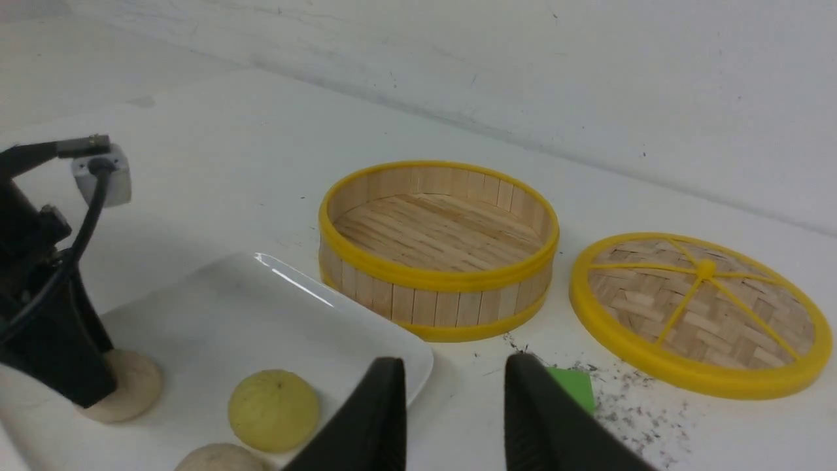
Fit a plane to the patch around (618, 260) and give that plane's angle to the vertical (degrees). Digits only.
76

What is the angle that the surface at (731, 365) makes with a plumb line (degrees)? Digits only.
80

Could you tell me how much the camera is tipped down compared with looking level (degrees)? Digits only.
31

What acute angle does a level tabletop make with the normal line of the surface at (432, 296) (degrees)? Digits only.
1

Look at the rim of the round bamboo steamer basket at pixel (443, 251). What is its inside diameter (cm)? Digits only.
21.3

